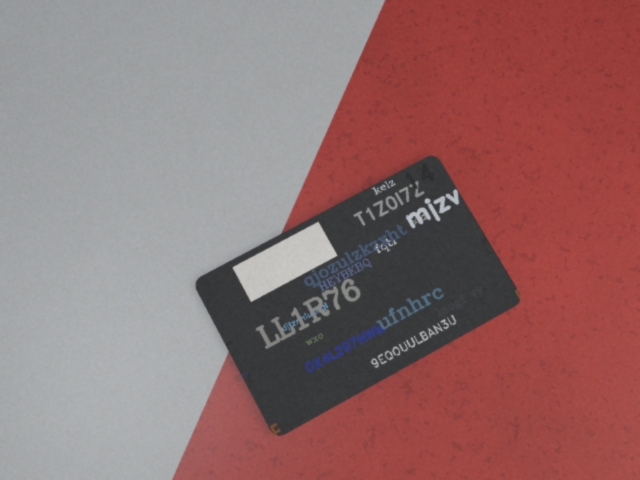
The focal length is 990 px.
Q: Quick one: depth of the card seen at 356,294 (inches)?
A: Depth: 11.8 in.
Q: Find the distance between point 219,281 and the camera. Give it in inches.
A: Close to 11.8 in.
Q: From the card seen at 356,294, how far is point 349,159 (inches)?
A: The distance is about 1.7 in.
Q: how far is it point 277,381 to point 320,395
Give it in inches.
A: approx 0.5 in
Q: From the camera, how far is point 249,338 (inches)?
A: Around 11.7 in.
Q: What is the distance between the camera and point 394,192 (inches)?
A: The camera is 12.1 in from point 394,192.
Q: What is the depth value of point 320,395 (inches)?
A: Roughly 11.5 in.
Q: Distance from camera to point 357,237: does it exceed 7 in? Reply YES or NO.
A: YES.
